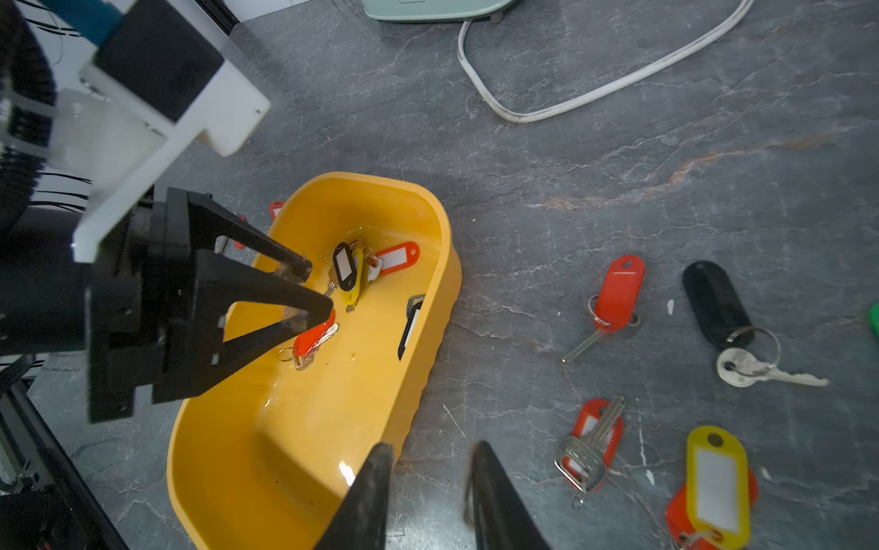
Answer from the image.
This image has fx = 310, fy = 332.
Relative to the black-tagged key at (721, 316), is the camera's pointing error a rightward one?
no
Scanning the camera image from right to left, does the yellow tag at (718, 510) show up later than the gripper?
no
